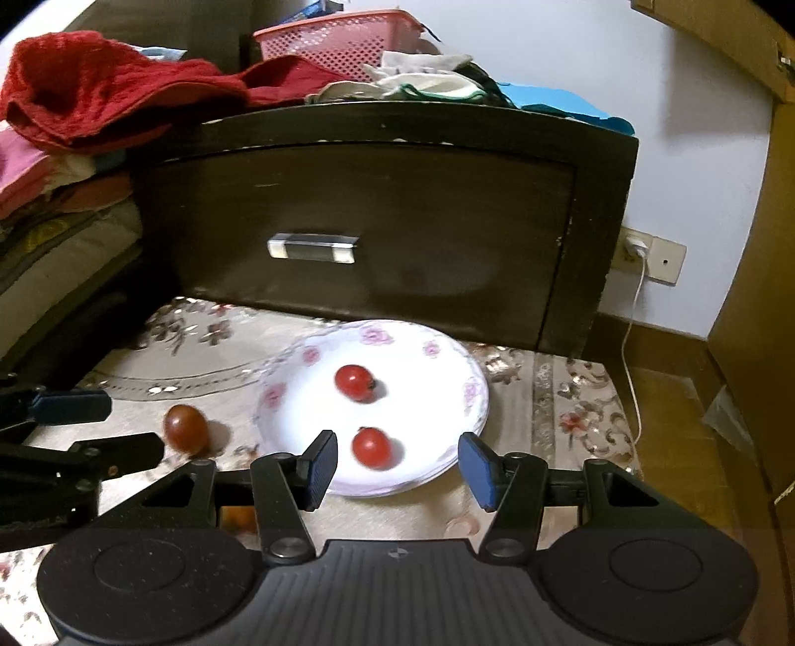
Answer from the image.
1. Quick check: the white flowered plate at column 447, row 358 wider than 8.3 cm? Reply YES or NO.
YES.
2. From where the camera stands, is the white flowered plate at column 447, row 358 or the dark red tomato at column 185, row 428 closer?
The dark red tomato is in front.
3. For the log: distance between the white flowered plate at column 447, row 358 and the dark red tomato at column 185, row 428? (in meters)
The distance is about 0.221 m.
